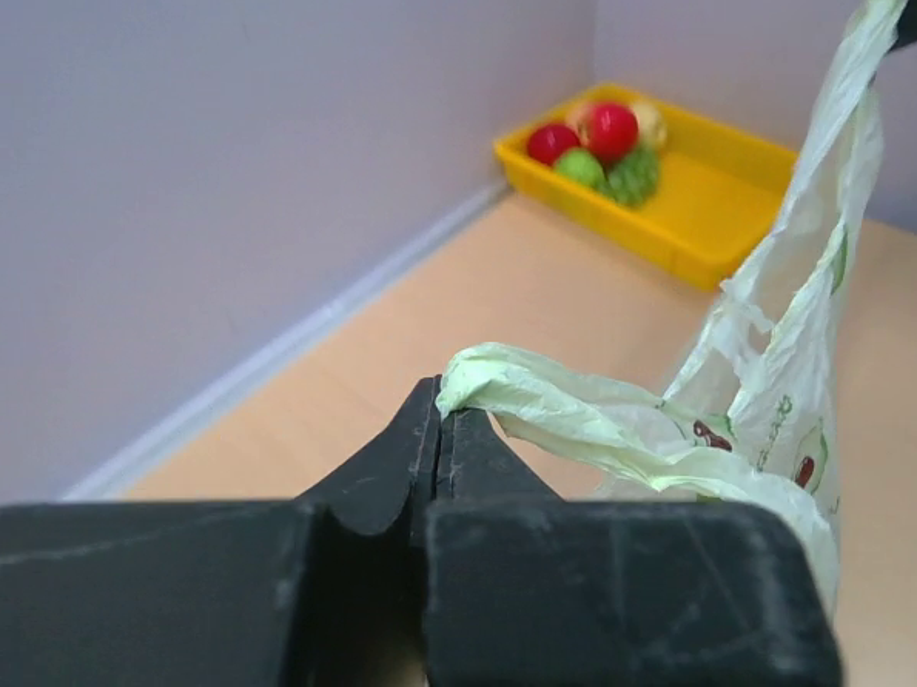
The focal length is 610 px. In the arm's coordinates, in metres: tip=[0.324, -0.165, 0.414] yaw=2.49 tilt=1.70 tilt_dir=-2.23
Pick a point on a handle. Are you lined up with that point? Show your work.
Handle: at (560, 412)
Going straight down, the gripper lands: below the picture
Gap right in the picture ≈ 0.027 m
Gap up in the picture ≈ -0.014 m, ignoring height (the point only appears above the landing spot because of the viewpoint)
Picture right, in the arm's axes = (cos(yaw), sin(yaw)) = (cos(2.49), sin(2.49)) = (-0.795, 0.606)
Picture up, in the arm's axes = (-sin(yaw), cos(yaw)) = (-0.606, -0.795)
Move = gap right × picture right + gap up × picture up = 0.027 × (-0.795, 0.606) + (-0.014) × (-0.606, -0.795) = (-0.013, 0.027) m
New position = tip + move = (0.324, -0.165) + (-0.013, 0.027) = (0.311, -0.138) m
Length of the move = √((-0.013)² + 0.027²) = 0.030 m
Lined up (within 0.02 m)? 0.030 ≥ 0.02, so no
